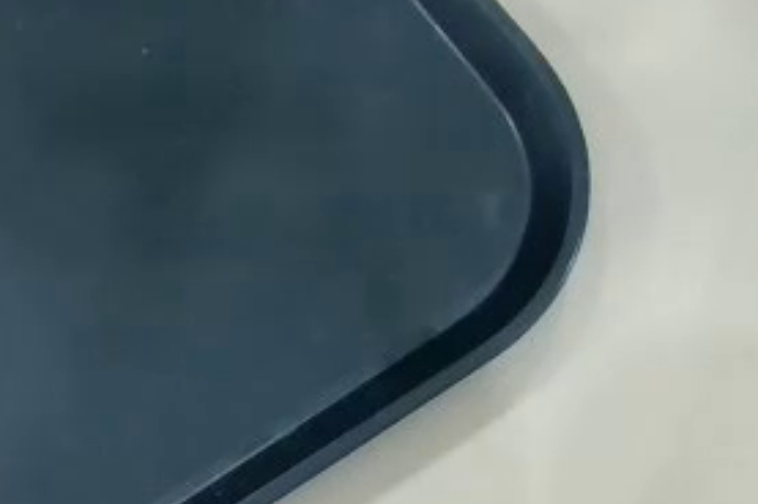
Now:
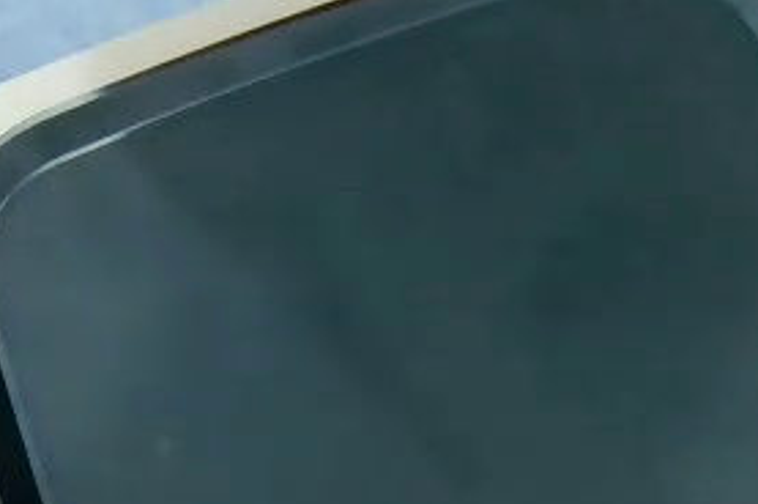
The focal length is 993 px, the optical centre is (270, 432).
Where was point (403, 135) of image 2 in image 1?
out of view
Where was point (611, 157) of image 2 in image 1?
out of view
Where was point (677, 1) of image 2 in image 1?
out of view
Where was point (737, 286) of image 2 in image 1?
[183, 88]
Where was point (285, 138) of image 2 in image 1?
out of view
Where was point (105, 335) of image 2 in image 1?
out of view
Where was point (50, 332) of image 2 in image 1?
out of view
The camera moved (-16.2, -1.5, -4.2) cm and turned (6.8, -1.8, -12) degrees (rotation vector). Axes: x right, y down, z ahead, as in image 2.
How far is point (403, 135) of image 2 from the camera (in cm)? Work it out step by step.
Match in image 1: out of view, so can't triangulate
Depth ~ 34.5 cm
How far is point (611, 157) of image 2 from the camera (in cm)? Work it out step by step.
Match in image 1: out of view, so can't triangulate
Depth ~ 33.6 cm
